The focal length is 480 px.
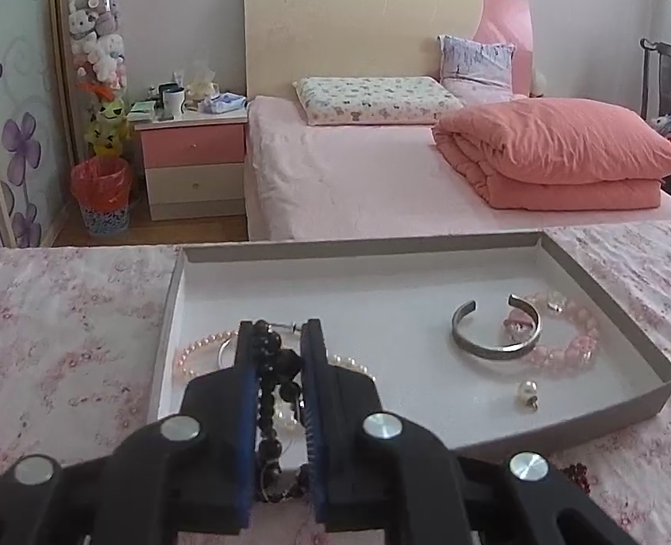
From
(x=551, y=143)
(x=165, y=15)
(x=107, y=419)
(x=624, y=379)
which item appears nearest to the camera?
(x=107, y=419)

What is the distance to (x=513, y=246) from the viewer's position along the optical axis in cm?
41.9

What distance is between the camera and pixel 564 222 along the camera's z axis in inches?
47.11

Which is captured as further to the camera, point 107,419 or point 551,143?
point 551,143

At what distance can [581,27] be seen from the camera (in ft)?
7.429

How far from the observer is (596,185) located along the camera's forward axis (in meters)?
1.210

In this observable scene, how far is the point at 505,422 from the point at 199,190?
1863 mm

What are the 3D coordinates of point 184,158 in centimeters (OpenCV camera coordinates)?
(-62.3, -46.8, 186.3)

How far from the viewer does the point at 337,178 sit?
1358 millimetres

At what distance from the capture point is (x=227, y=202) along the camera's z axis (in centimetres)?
200.2

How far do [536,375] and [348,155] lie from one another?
129.9 cm

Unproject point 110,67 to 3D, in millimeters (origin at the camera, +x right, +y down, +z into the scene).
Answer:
(-948, -862, 1728)

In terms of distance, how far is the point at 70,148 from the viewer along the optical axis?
198.6 centimetres

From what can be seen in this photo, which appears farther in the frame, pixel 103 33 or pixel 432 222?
pixel 103 33

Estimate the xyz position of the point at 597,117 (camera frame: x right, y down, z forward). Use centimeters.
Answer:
(81.4, -44.2, 124.1)

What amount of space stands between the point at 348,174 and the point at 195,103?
3.042 feet

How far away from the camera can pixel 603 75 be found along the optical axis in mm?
2463

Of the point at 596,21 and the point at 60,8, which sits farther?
the point at 596,21

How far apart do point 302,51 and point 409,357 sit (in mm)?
1981

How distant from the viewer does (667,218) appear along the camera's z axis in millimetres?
1229

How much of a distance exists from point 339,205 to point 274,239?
198 millimetres

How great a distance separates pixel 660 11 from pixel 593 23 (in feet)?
2.084

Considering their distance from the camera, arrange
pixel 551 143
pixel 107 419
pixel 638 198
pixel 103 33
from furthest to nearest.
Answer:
pixel 103 33
pixel 638 198
pixel 551 143
pixel 107 419
